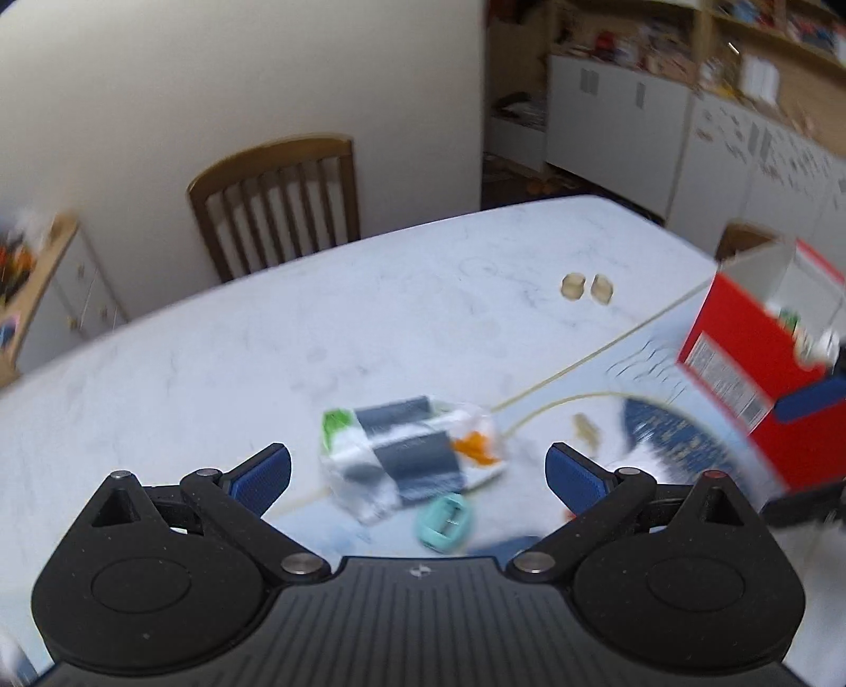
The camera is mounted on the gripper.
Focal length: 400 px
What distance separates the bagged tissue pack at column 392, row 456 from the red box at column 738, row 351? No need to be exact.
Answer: 0.29 metres
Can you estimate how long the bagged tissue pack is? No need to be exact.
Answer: 0.11 metres
